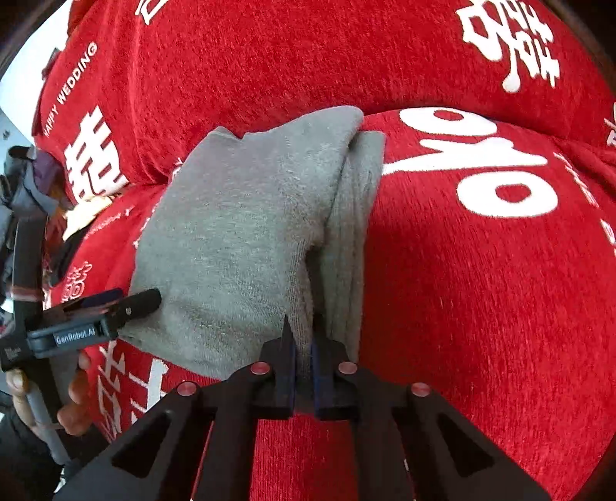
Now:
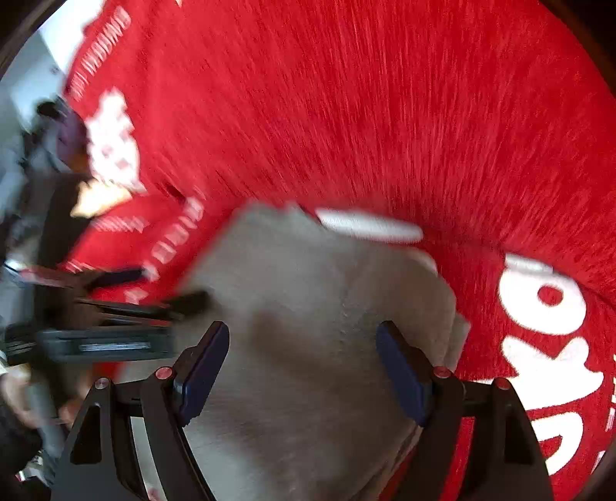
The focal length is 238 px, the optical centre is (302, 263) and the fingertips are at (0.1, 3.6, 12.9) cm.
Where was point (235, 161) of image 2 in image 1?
[206, 110]
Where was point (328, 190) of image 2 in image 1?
[268, 104]
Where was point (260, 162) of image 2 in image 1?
[223, 103]
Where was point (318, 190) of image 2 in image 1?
[262, 108]
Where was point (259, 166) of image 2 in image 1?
[223, 107]
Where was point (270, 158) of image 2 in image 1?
[229, 97]
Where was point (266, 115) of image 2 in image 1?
[224, 70]
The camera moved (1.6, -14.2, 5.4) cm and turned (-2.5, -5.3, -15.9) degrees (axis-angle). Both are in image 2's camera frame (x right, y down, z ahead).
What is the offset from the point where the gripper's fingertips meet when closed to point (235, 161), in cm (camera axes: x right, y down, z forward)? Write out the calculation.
In image 1: (206, 110)
Lens distortion: too large to triangulate
Depth ~ 18.8 cm
Right of the camera ~ -5.8 cm
Down from the camera ~ -8.9 cm
From the fingertips = (right, down, depth) - fingertips = (-5.8, -8.9, 18.8) - (0.1, 3.6, 12.9) = (-5.9, -12.5, 5.9) cm
Is that point where the fingertips would close? no
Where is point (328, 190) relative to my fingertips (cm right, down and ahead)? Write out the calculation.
In image 1: (268, 104)
Lens distortion: too large to triangulate
Depth ~ 16.6 cm
Right of the camera ~ 1.9 cm
Down from the camera ~ -5.3 cm
From the fingertips = (right, down, depth) - fingertips = (1.9, -5.3, 16.6) - (0.1, 3.6, 12.9) = (1.8, -8.9, 3.7) cm
Is that point where the fingertips would close? no
